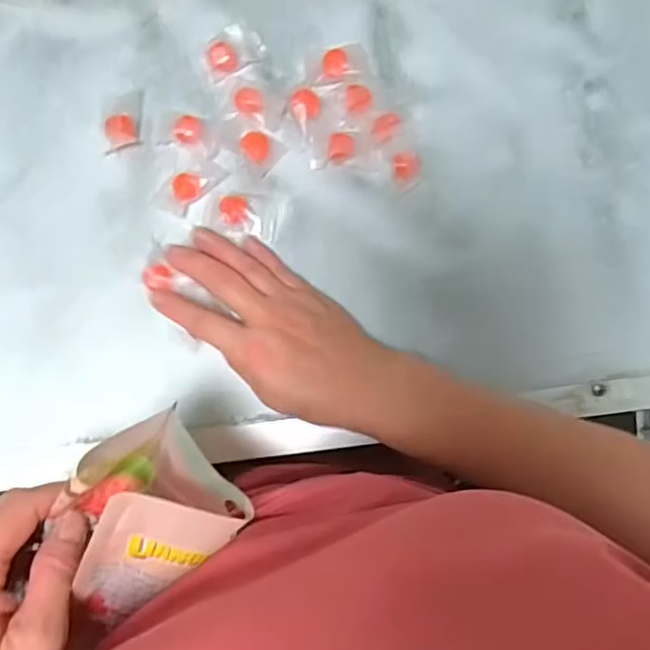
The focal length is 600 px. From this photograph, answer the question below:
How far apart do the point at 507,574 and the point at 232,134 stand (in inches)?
14.14

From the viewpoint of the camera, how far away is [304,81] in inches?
17.86

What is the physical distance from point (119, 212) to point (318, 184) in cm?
14.9

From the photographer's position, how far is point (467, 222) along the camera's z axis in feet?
1.502

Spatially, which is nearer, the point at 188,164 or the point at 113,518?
the point at 113,518

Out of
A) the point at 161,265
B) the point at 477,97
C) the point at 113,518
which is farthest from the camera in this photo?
the point at 477,97

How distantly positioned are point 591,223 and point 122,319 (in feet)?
1.175

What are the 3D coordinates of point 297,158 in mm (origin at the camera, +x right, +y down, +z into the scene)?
(-21, -126, 450)

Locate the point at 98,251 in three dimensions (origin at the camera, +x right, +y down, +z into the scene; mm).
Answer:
(-164, -53, 431)

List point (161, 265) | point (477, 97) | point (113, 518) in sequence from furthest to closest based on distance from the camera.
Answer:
point (477, 97) > point (161, 265) > point (113, 518)

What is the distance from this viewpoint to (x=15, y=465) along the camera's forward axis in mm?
408

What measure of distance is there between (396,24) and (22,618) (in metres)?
0.463

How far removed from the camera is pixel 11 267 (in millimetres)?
427

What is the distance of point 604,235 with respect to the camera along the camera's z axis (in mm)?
457

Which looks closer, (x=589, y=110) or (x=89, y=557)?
(x=89, y=557)

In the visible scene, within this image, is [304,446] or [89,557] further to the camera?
[304,446]

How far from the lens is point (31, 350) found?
0.420m

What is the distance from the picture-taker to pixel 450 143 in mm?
460

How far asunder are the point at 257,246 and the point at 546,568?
0.290 metres

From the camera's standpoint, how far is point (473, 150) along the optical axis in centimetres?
46.5

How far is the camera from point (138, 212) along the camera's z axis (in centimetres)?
43.7

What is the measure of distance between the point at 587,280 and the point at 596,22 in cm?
21.3

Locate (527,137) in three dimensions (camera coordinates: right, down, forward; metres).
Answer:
(0.160, -0.148, 0.471)
